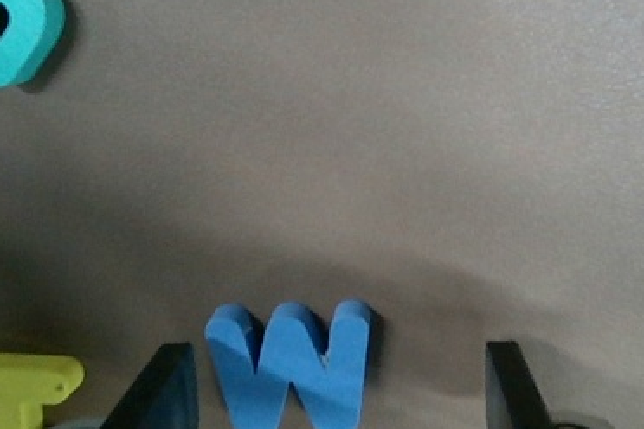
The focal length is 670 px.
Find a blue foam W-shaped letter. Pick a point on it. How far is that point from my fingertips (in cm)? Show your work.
Where the fingertips would meet: at (340, 365), depth ~ 16.4 cm
Blue foam W-shaped letter: at (255, 369), depth ~ 15.8 cm
Ahead = object depth - fingertip depth = 15.8 - 16.4 = -0.6 cm
Right of the fingertips ~ -2.0 cm
Down from the fingertips ~ -0.1 cm
Straight-line distance = sqrt(ahead**2 + right**2 + down**2) = sqrt((-0.6)**2 + (-2.0)**2 + (-0.1)**2) = 2.1 cm
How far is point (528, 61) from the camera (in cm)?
15.0
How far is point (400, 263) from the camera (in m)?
0.16
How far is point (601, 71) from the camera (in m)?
0.15
